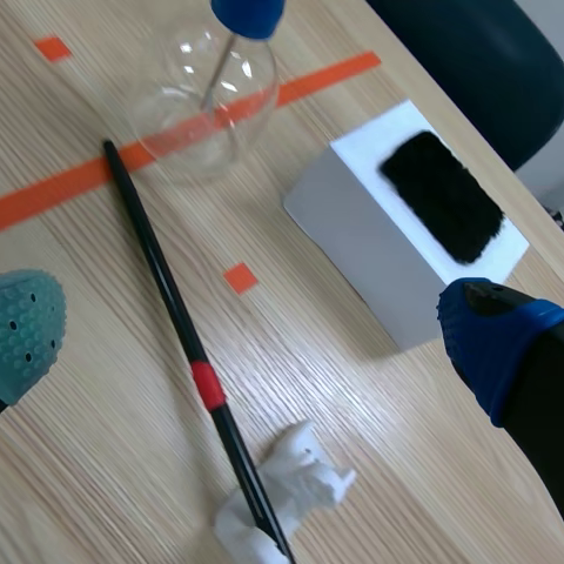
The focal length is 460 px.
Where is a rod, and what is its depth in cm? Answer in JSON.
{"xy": [207, 381], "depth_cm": 25.9}
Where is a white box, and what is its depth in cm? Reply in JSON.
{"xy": [346, 205], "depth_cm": 32.5}
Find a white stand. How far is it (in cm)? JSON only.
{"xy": [301, 481], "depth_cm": 24.9}
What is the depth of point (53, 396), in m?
0.245
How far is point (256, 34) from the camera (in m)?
0.259
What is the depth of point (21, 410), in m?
0.235
